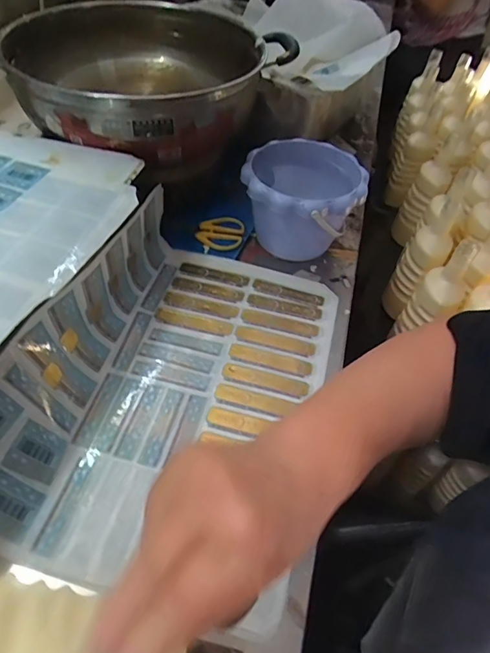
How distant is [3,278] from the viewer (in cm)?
38.9

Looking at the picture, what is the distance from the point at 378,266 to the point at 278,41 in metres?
0.702

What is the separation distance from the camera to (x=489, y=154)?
1158mm

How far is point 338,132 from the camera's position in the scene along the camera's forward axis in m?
0.829

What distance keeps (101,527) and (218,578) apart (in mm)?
235

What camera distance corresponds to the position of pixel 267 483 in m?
0.227

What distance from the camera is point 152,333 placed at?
527 millimetres

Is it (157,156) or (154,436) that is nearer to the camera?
(154,436)

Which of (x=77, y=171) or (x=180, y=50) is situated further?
(x=180, y=50)

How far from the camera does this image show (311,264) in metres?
0.626

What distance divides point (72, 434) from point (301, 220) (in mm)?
344

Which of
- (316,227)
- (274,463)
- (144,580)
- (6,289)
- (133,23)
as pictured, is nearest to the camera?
(144,580)

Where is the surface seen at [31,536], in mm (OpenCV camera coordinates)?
(-176, 173, 376)

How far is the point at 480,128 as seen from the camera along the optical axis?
4.371 ft

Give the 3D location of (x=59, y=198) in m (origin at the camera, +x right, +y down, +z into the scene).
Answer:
(-0.189, -0.130, 0.465)

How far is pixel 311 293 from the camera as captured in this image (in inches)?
23.16

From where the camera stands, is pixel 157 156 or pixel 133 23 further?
pixel 133 23

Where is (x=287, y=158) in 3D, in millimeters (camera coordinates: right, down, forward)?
(61, -240, 650)

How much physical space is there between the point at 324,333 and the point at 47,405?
1.011ft

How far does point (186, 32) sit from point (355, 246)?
402mm

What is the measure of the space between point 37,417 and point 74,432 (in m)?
0.042

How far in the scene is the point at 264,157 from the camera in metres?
0.674

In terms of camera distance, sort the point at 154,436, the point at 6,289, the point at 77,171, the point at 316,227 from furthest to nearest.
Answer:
the point at 316,227 > the point at 77,171 > the point at 154,436 > the point at 6,289
